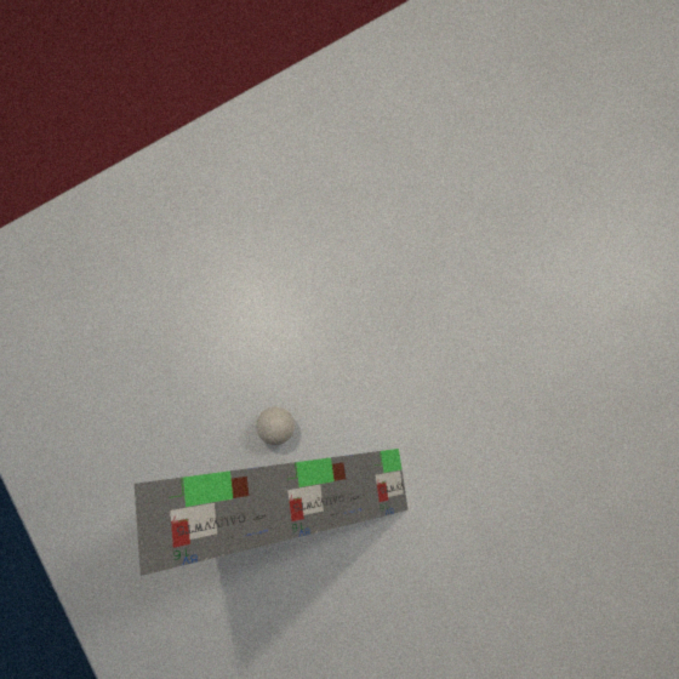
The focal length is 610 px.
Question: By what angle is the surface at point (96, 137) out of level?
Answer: 0 degrees.

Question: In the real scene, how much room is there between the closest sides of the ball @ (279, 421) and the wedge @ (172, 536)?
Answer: 13 mm.

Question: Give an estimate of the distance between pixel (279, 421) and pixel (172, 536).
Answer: 122 mm.

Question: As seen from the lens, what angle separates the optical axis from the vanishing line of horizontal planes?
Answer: 79 degrees.

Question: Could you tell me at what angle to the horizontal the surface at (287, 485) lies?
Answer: 46 degrees.

